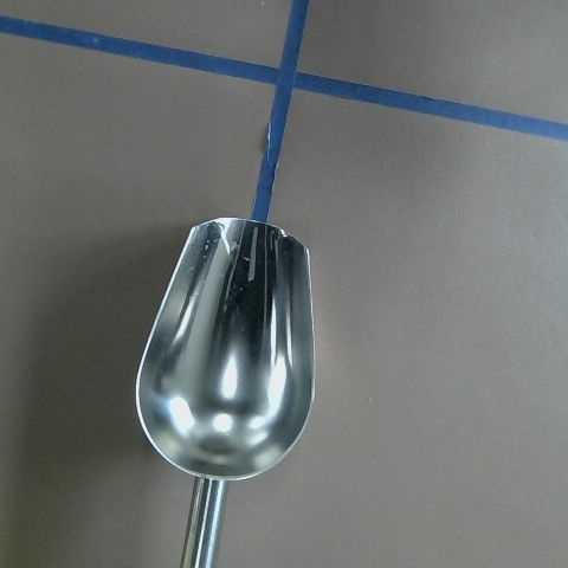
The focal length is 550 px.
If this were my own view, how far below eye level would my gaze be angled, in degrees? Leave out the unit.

86

